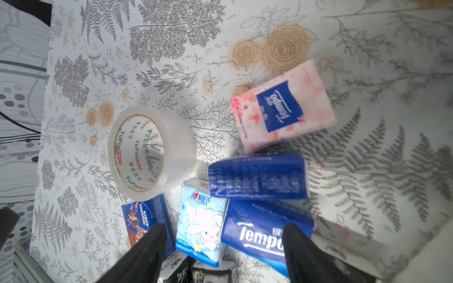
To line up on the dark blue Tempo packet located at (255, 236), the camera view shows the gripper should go down.
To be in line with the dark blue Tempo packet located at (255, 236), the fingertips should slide 26 mm right.
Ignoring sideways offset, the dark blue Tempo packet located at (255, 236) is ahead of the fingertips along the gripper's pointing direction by 27 mm.
